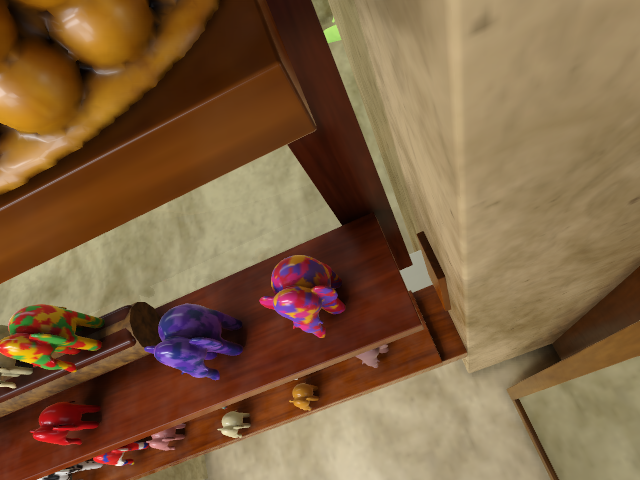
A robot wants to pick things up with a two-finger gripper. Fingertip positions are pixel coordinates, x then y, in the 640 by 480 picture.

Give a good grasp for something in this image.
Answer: [[271, 293], [320, 258]]

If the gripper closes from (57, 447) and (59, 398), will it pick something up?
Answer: Yes

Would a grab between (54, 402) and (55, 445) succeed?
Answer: Yes

